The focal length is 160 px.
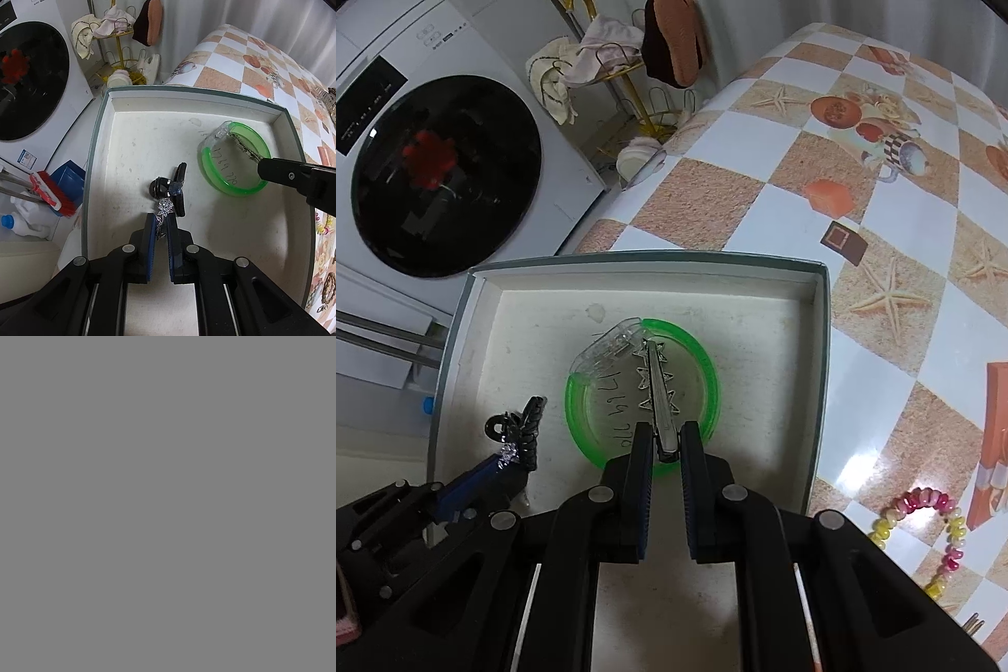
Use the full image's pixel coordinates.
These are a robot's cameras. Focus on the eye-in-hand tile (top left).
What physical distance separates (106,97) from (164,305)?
20.1 cm

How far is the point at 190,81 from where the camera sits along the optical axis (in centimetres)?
19.7

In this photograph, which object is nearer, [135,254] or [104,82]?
[135,254]

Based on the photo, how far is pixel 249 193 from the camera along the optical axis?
0.423ft

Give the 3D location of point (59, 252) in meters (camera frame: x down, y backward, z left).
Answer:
(0.412, -0.575, 0.538)

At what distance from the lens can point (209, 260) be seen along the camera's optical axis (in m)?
0.069

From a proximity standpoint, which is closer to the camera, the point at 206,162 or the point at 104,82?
the point at 206,162

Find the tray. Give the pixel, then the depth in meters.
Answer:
[98,144], 0.126 meters

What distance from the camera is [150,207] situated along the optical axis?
133 millimetres

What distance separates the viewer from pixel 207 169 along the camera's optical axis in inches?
5.48

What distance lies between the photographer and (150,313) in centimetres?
9.8

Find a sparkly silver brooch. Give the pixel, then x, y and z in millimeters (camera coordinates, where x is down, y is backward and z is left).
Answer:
(165, 206), at (31, -125, 2)

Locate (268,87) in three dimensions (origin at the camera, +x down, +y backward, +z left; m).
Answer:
(-0.145, -0.217, -0.178)

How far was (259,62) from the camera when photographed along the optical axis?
250 millimetres

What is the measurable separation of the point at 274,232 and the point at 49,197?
0.672m

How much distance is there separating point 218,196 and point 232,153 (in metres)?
0.049

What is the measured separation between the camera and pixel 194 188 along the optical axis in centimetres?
14.1

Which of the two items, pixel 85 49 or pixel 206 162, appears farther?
pixel 85 49

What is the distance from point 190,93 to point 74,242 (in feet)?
0.613
